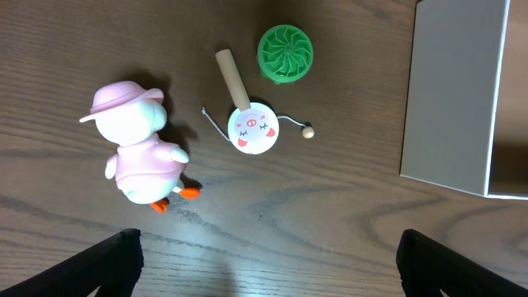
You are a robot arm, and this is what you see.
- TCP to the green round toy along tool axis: 0.182 metres.
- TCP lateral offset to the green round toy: 0.018 metres to the right.
